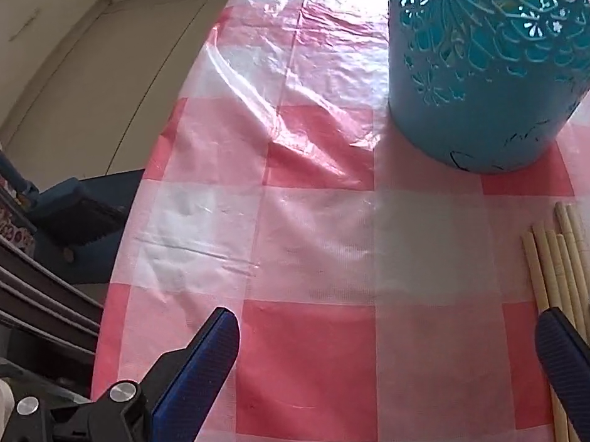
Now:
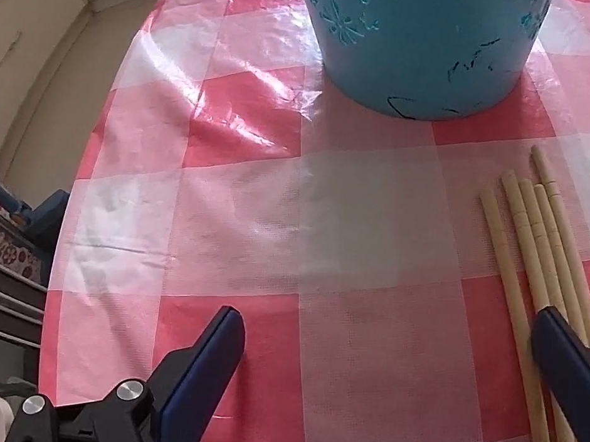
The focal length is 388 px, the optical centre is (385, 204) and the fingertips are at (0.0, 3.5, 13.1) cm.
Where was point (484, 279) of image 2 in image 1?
[519, 304]
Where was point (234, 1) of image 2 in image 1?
[301, 33]
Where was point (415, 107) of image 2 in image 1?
[471, 162]
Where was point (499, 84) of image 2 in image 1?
[537, 150]
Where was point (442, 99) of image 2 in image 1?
[494, 158]
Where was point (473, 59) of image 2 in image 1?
[527, 133]
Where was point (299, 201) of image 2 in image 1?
[373, 229]
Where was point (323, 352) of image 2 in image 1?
[394, 355]
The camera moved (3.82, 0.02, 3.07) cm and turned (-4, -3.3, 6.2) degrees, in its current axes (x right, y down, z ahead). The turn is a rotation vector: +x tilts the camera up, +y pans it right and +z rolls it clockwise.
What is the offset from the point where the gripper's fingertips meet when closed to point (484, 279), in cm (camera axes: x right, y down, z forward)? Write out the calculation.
Same point in image 1: (519, 304)
Lens distortion: too large to triangulate
Depth ≈ 12.8 cm
Right of the camera ≈ 3.4 cm
Down from the camera ≈ 2.6 cm
Offset = (right, down, depth) − fingertips = (3.4, 2.6, 12.8) − (0.0, 3.5, 13.1) = (3.4, -0.9, -0.3) cm
If I closed now, would that point be between the fingertips? maybe
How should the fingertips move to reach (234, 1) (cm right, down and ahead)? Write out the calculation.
Same point in image 1: (301, 33)
Lens distortion: too large to triangulate
Depth ≈ 20.8 cm
Right of the camera ≈ -9.5 cm
Down from the camera ≈ -12.9 cm
Offset = (right, down, depth) − fingertips = (-9.5, -12.9, 20.8) − (0.0, 3.5, 13.1) = (-9.5, -16.4, 7.7) cm
If I closed now, would that point be between the fingertips? no
